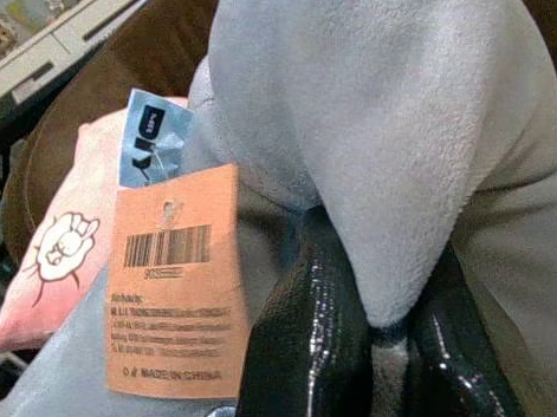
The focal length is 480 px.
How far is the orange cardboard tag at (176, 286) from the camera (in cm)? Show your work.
Actual span: about 4.8 cm
Opposite edges: (176, 177), (176, 398)
Span in the image = 398 - 177 = 221 px
Distance = focal length * actual span / span in the image = 480 * 4.8 / 221 = 10.4 cm
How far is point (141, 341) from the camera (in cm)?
10.5
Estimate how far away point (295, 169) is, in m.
0.096
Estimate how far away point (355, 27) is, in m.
0.081
